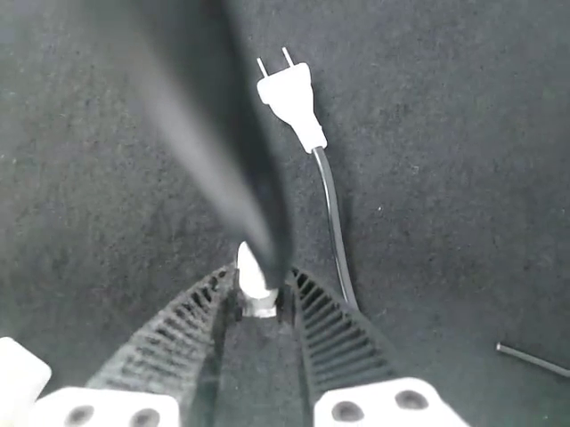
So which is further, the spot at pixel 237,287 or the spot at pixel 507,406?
spot at pixel 507,406
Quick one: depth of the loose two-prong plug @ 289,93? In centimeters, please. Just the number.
18.1
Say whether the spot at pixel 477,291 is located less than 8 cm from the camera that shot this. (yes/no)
No
